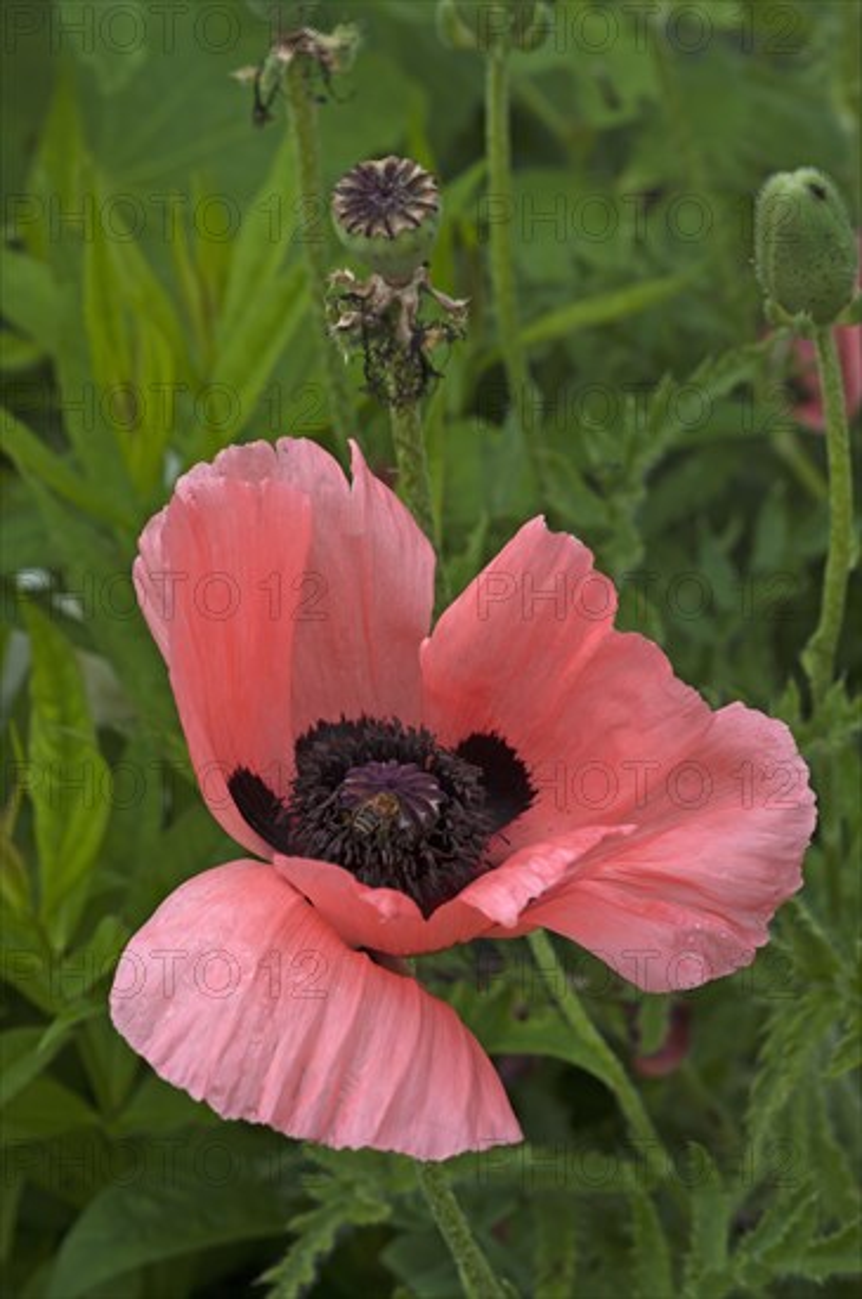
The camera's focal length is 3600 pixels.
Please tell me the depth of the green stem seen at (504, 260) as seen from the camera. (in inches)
30.9 inches from the camera.
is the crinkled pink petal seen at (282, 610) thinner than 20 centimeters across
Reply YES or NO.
YES.
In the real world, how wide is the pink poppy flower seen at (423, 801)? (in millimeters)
The pink poppy flower seen at (423, 801): about 119 millimeters.
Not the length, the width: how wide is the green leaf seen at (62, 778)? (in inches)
About 0.7 inches.
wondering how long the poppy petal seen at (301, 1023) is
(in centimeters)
About 7.1 centimeters.
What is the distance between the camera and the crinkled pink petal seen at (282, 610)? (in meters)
0.647 meters, roughly.
